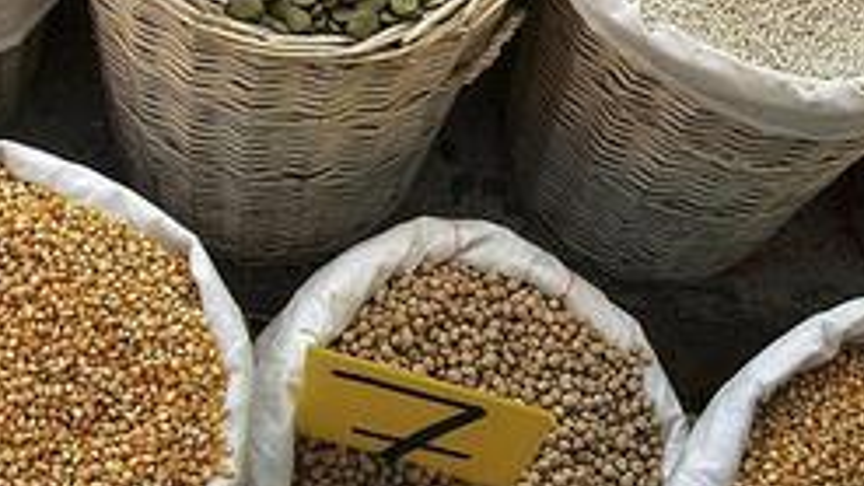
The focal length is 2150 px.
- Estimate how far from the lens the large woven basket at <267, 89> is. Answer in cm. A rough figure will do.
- 154 cm
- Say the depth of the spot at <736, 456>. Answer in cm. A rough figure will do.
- 149 cm
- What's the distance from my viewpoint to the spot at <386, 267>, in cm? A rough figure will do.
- 159 cm
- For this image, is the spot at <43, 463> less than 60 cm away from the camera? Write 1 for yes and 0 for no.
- 0
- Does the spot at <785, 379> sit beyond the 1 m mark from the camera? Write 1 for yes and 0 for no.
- 1
